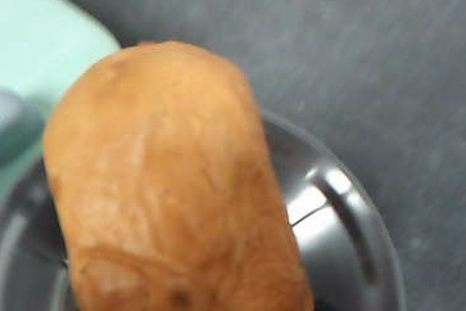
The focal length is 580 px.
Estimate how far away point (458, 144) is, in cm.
39.7
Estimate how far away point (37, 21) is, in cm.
29.1
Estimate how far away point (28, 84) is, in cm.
28.0
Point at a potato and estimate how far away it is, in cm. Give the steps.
Position in the image: (179, 249)
Edge pixels: (72, 286), (288, 222)
Size in pixels = sqrt((288 - 72)^2 + (286 - 222)^2) = 225 px
Physical size ≈ 4.5 cm
Depth = focal length * physical size / size in pixels = 580 * 4.5 / 225 = 11.6 cm
